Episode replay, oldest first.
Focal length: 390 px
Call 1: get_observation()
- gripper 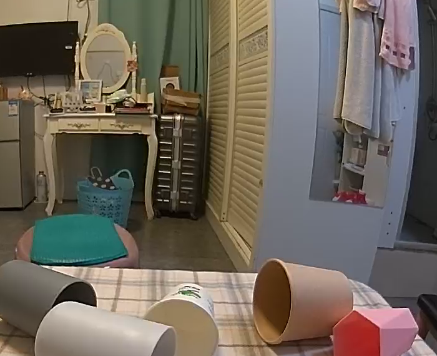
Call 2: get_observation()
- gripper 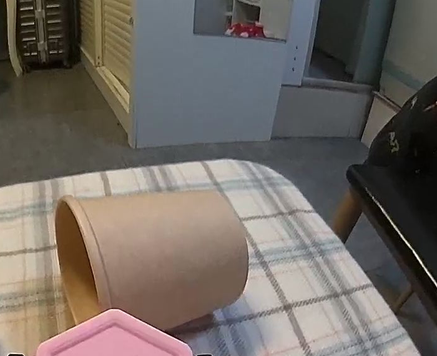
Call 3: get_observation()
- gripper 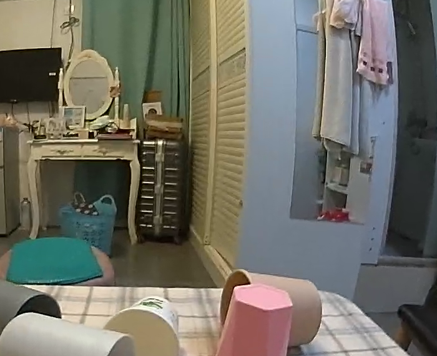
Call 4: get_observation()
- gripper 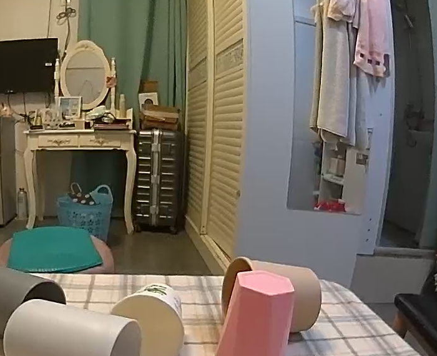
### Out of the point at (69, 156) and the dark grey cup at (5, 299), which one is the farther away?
the point at (69, 156)

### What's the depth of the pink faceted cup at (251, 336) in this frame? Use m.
0.289 m

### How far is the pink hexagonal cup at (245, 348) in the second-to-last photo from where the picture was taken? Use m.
0.279 m

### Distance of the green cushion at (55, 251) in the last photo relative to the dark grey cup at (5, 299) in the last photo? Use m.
0.440 m

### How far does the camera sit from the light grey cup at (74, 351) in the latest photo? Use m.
0.238 m

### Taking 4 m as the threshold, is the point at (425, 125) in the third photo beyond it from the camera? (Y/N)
N

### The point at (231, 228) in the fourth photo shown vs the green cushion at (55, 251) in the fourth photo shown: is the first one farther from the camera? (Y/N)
Y

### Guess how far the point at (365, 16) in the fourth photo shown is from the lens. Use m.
1.478 m

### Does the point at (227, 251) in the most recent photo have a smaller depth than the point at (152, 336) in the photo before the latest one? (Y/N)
N

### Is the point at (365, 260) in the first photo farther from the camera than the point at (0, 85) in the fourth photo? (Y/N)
N

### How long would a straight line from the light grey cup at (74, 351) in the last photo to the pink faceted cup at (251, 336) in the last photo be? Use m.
0.141 m

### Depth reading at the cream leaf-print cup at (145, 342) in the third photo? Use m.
0.297 m

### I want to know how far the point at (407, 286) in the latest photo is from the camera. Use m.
1.828 m

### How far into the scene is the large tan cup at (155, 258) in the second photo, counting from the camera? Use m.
0.172 m

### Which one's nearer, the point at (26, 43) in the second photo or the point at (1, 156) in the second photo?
the point at (1, 156) in the second photo

